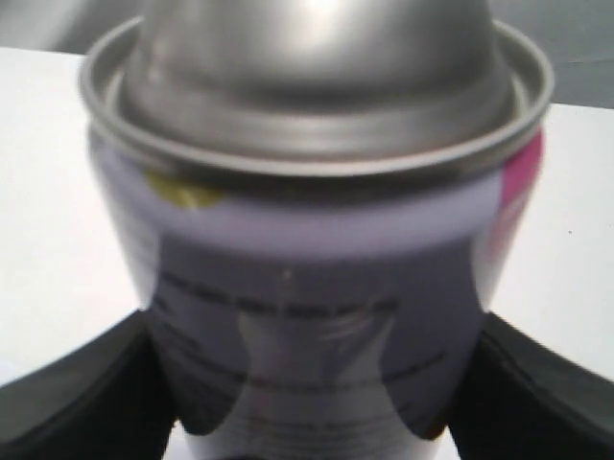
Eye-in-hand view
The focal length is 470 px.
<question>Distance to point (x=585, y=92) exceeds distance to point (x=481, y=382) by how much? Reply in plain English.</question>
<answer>Relative to the camera, point (x=585, y=92) is deeper than point (x=481, y=382) by 51.8 cm.</answer>
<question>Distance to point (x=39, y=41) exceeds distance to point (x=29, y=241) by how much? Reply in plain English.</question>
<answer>Relative to the camera, point (x=39, y=41) is deeper than point (x=29, y=241) by 56.3 cm.</answer>
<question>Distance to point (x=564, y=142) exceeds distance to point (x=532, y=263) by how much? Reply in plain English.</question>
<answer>Relative to the camera, point (x=564, y=142) is deeper than point (x=532, y=263) by 6.8 cm.</answer>
